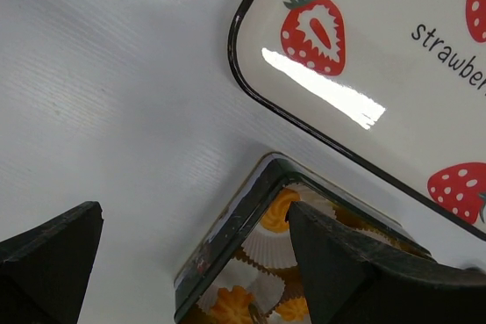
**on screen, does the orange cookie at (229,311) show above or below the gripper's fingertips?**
Below

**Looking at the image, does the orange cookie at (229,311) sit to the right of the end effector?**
Yes

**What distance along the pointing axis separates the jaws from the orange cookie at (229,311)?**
About 16 mm

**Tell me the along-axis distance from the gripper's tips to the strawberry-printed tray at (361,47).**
About 150 mm

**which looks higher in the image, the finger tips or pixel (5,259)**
The finger tips

